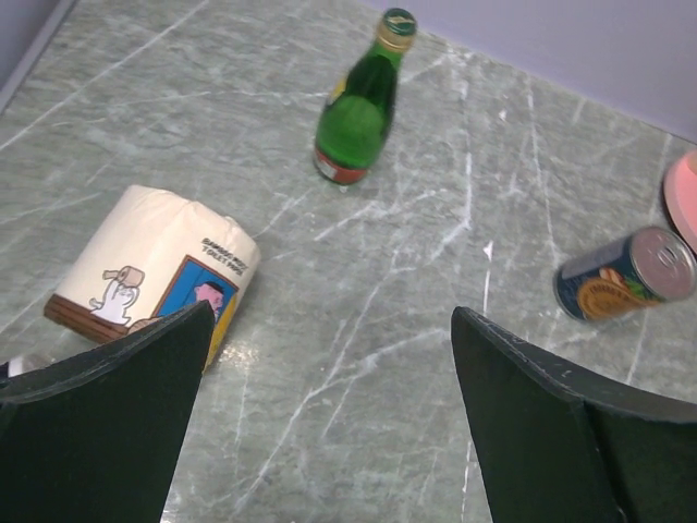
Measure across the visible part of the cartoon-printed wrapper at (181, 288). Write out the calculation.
True size ≈ 11.1 cm
Edges: (87, 244), (234, 313)
Size in pixels = √((234 − 87)² + (313 − 244)²) = 162 px
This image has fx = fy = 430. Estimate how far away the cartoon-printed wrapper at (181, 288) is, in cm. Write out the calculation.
Depth = focal length × true size ÷ size in pixels = 430 × 11.1 ÷ 162 = 29.5 cm
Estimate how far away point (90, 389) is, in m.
0.081
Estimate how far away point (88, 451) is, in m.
0.080
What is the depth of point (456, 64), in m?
0.557
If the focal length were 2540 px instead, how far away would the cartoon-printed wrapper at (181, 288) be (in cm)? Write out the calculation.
Depth = focal length × true size ÷ size in pixels = 2540 × 11.1 ÷ 162 = 174.0 cm
